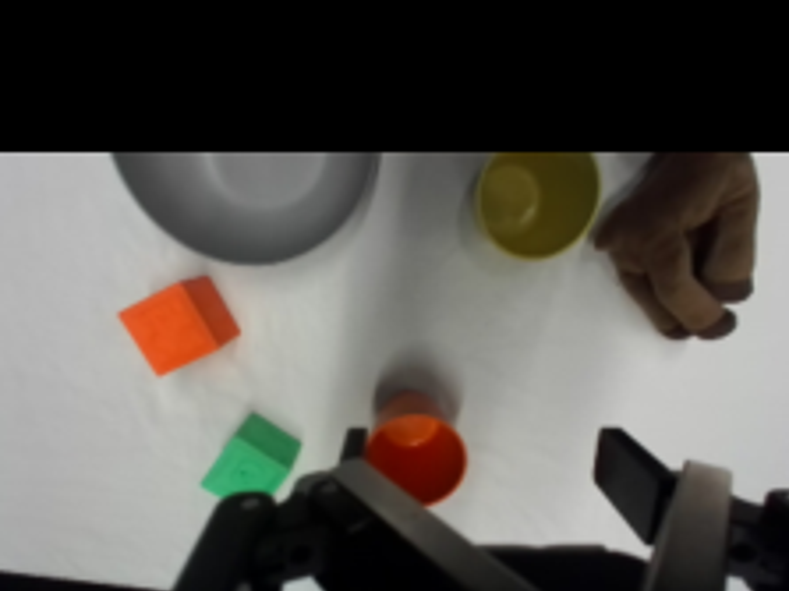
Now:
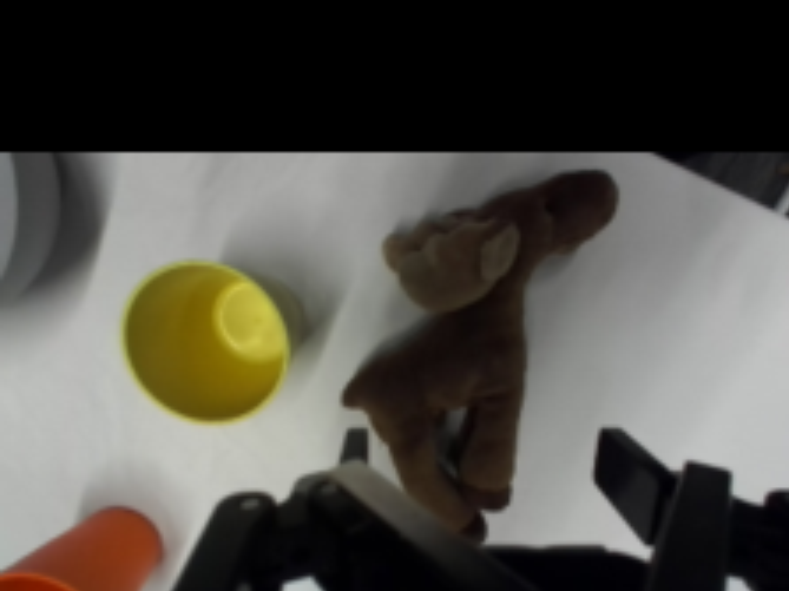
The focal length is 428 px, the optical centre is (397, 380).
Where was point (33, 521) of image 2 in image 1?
[340, 417]
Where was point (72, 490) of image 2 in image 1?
[368, 383]
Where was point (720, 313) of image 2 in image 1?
out of view
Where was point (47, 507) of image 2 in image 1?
[350, 402]
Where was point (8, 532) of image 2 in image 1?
[321, 430]
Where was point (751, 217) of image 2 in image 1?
out of view
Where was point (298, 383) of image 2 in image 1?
hidden
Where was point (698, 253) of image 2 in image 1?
out of view
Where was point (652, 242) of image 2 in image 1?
out of view
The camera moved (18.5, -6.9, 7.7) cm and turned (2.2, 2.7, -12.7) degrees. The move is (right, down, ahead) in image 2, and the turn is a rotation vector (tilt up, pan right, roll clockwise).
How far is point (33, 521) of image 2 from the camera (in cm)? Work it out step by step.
Match in image 1: (340, 417)
Lens distortion: small
Without the rotation = (340, 417) rotated by (-2.2, -2.7, 12.7) degrees = (311, 418)
Parallax in x = 311 - 33 = 278 px
Pixels from centre = 311 - 397 = -86 px
Depth = (focal length * move right - pixels from centre * move ahead) / parallax = (428 * 18.5 - (-86) * 7.7) / 278 = (7918 - (-662.2)) / 278 = 8580.2 / 278 = 30.9 cm
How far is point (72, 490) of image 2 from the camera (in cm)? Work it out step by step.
Match in image 1: (368, 383)
Lens distortion: small
Without the rotation = (368, 383) rotated by (-2.2, -2.7, 12.7) degrees = (346, 391)
Parallax in x = 346 - 72 = 274 px
Pixels from centre = 346 - 397 = -51 px
Depth = (focal length * move right - pixels from centre * move ahead) / parallax = (428 * 18.5 - (-51) * 7.7) / 274 = (7918 - (-392.7)) / 274 = 8310.7 / 274 = 30.3 cm
